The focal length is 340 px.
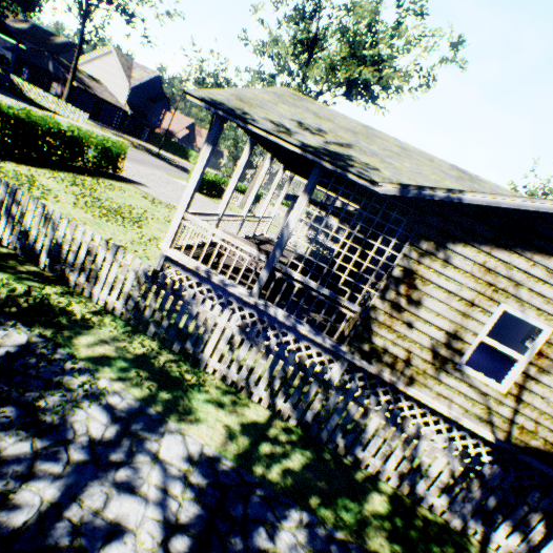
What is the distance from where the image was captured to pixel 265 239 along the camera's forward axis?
17033 mm

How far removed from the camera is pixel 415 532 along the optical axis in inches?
207

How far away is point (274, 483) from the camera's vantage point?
4.79m

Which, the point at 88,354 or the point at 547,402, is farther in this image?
the point at 547,402

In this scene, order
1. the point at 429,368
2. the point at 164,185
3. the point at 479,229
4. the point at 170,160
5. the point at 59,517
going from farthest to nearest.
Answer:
the point at 170,160, the point at 164,185, the point at 429,368, the point at 479,229, the point at 59,517

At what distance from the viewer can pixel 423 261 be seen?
7022 mm

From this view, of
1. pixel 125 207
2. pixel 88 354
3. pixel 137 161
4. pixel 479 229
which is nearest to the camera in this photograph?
pixel 88 354

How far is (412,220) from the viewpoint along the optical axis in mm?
8104

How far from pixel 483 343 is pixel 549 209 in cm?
1620

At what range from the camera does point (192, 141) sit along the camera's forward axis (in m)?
75.6

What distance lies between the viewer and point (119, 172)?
18913 mm

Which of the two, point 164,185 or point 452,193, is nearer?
point 452,193

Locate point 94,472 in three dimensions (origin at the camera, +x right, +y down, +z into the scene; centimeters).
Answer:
(-200, 214, 369)

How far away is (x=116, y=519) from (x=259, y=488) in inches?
72.9

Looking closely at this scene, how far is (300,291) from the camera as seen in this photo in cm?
1080

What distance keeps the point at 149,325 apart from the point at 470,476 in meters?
7.52

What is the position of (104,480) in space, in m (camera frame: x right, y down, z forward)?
(-1.87, 2.21, 3.66)

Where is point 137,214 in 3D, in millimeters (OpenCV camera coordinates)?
(-5709, -2539, 13491)

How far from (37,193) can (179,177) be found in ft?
76.7

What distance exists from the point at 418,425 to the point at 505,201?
4172 millimetres

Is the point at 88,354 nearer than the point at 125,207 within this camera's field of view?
Yes

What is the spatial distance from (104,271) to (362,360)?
569 centimetres

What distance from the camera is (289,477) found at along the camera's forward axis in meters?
5.01
